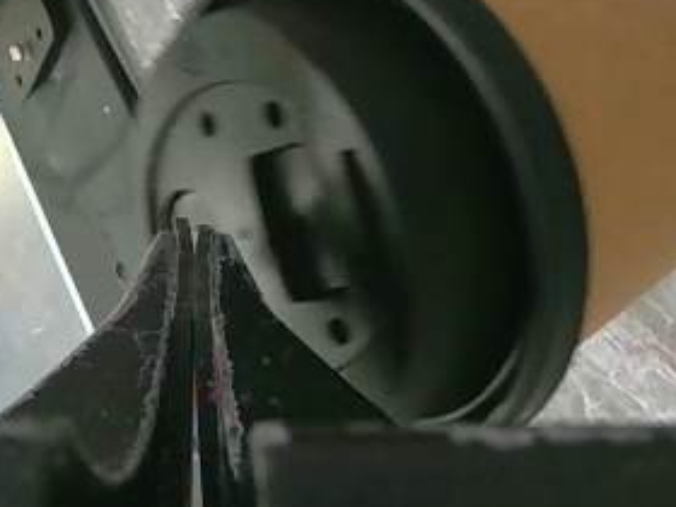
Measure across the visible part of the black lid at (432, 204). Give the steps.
Actual size ≈ 7.2 cm
Edge pixels: (191, 12), (578, 320)
Size in the image = √((578 − 191)² + (320 − 12)²) = 495 px
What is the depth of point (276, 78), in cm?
13.3
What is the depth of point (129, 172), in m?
0.411
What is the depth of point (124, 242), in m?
0.428
